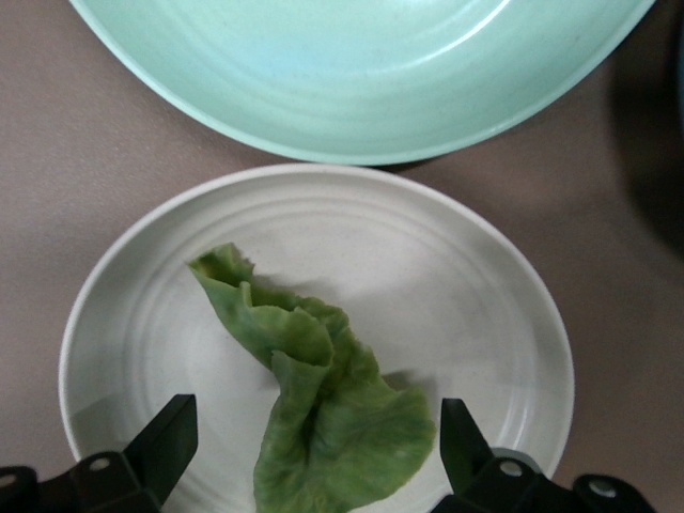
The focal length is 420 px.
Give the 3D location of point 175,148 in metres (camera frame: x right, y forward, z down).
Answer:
(-0.064, 0.155, -0.043)

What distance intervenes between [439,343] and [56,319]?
0.534 feet

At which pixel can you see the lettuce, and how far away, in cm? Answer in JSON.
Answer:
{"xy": [314, 406], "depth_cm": 15.9}

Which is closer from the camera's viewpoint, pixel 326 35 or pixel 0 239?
pixel 326 35

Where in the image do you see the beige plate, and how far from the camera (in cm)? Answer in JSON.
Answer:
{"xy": [470, 289], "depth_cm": 16.0}

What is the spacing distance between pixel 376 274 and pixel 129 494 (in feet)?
0.340

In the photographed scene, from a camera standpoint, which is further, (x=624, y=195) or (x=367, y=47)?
(x=624, y=195)

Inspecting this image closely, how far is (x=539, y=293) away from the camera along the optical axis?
147 millimetres

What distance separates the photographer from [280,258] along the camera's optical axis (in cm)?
15.9

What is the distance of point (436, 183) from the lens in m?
0.160

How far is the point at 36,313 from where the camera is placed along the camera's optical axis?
0.573 feet

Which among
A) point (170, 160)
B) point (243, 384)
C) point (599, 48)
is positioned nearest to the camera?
point (599, 48)

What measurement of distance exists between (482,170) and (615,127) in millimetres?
51

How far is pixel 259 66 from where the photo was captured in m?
0.136

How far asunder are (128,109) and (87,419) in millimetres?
121

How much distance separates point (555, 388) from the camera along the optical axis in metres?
0.162

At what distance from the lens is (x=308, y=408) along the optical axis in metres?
0.156

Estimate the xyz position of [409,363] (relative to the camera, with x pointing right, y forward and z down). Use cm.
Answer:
(2.7, 17.3, 4.3)

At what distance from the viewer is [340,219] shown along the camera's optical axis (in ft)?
0.496
